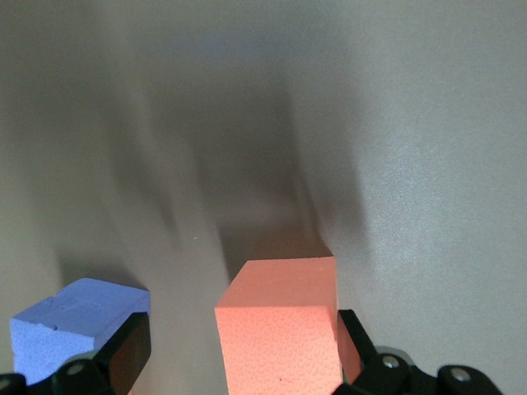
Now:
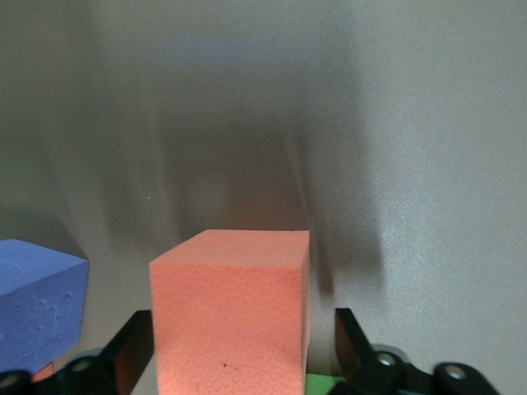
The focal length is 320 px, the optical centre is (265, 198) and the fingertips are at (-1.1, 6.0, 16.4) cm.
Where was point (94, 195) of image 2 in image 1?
[147, 237]
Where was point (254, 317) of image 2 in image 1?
[301, 343]
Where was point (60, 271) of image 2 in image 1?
[131, 304]
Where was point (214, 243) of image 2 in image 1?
[258, 280]
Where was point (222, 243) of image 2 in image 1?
[265, 279]
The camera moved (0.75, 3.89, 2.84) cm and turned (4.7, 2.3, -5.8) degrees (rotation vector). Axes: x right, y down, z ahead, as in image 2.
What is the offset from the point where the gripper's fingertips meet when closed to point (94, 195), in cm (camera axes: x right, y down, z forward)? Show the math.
Same point in image 1: (147, 237)
Lens distortion: small
Without the rotation = (147, 237) rotated by (-4.7, -2.3, 5.8) degrees = (126, 252)
Disparity in y = 252 - 195 = 57 px
Pixels from centre = 252 - 198 = 54 px
Depth = (focal length * move down - pixels from centre * move ahead) / disparity = (320 * 3.89 - 54 * 2.84) / 57 = (1244.8 - 153.36) / 57 = 1091.44 / 57 = 19.1 cm
Right of the camera = (x - centre x) * depth / focal length = (94 - 265) * 19.1 / 320 = -10.2 cm
Down from the camera = (y - centre y) * depth / focal length = (195 - 198) * 19.1 / 320 = -0.2 cm
Offset = (right, down, depth) - fingertips = (-10.2, -0.2, 19.1) - (-1.1, 6.0, 16.4) = (-9.1, -6.2, 2.7) cm
If I closed now, would that point be between the fingertips? no
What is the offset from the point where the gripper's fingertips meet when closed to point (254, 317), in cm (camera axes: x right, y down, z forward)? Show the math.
Same point in image 1: (301, 343)
Lens distortion: small
Without the rotation = (301, 343) rotated by (-4.7, -2.3, 5.8) degrees = (273, 378)
Disparity in y = 378 - 317 = 61 px
Pixels from centre = 378 - 198 = 180 px
Depth = (focal length * move down - pixels from centre * move ahead) / disparity = (320 * 3.89 - 180 * 2.84) / 61 = (1244.8 - 511.2) / 61 = 733.6 / 61 = 12.0 cm
Right of the camera = (x - centre x) * depth / focal length = (254 - 265) * 12.0 / 320 = -0.4 cm
Down from the camera = (y - centre y) * depth / focal length = (317 - 198) * 12.0 / 320 = 4.5 cm
Offset = (right, down, depth) - fingertips = (-0.4, 4.5, 12.0) - (-1.1, 6.0, 16.4) = (0.7, -1.5, -4.4) cm
If I closed now, would that point be between the fingertips? no
